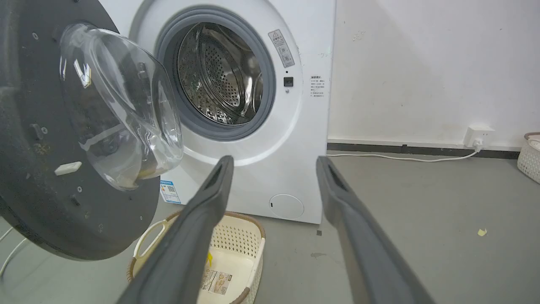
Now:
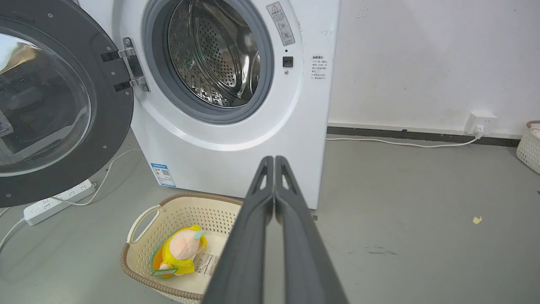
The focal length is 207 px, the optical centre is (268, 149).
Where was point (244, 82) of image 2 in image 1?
[247, 101]
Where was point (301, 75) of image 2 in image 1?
[300, 94]
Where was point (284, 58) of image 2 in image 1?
[285, 78]
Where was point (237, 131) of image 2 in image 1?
[241, 147]
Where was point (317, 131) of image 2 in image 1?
[318, 146]
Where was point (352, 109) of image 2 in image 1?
[352, 126]
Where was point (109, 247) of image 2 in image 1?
[114, 264]
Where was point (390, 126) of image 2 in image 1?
[390, 141]
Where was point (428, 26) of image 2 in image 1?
[420, 47]
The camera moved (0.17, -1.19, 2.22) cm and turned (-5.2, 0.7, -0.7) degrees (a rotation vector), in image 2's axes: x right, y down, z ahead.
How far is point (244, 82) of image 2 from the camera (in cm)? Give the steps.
Match in image 1: (247, 101)
Lens distortion: small
Corrected for the turn = (247, 101) rotated by (5.2, -0.7, 0.7) degrees = (245, 80)
Disparity in y = 80 - 82 = -2 px, too small to triangulate
Estimated depth ≈ 89.6 cm
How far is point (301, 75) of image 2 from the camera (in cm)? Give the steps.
Match in image 1: (300, 94)
Lens distortion: small
Corrected for the turn = (300, 94) rotated by (5.2, -0.7, 0.7) degrees = (299, 74)
Disparity in x = 299 - 301 = -2 px, too small to triangulate
Estimated depth ≈ 46.0 cm
